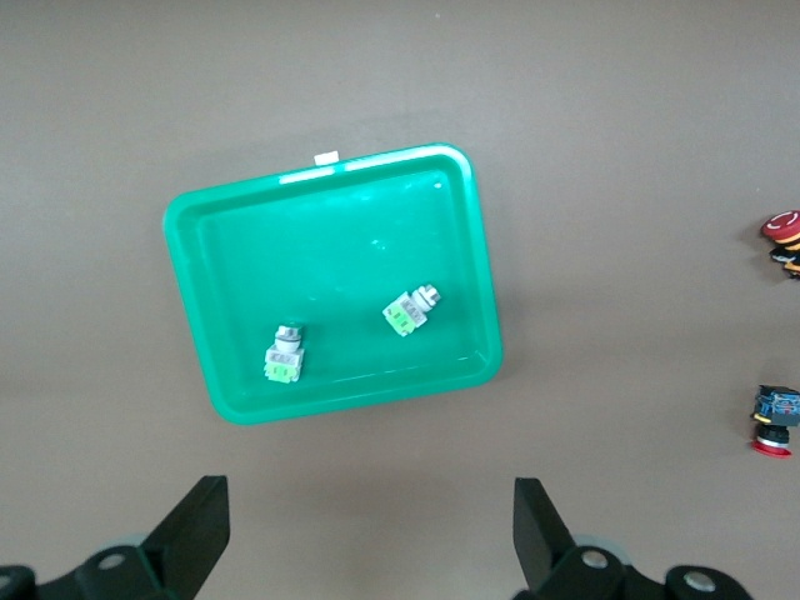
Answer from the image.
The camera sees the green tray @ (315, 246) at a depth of 21.3 inches.
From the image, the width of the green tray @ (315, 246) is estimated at 13.0 inches.
